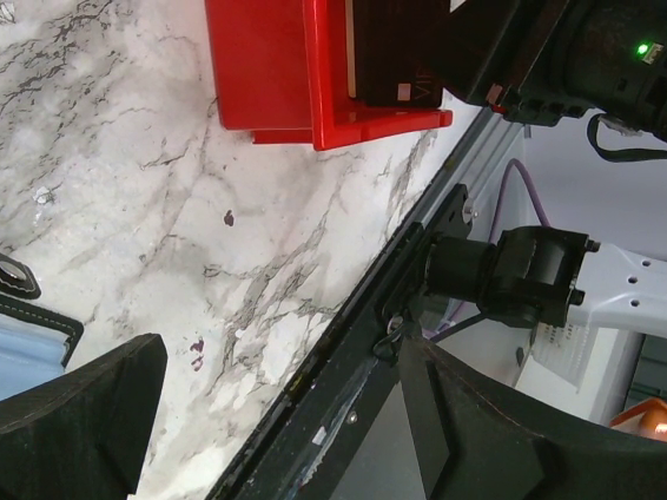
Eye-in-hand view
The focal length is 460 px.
What forward advance puts the fingertips level with the red bin at (278,50) in inches? 5.6 inches.
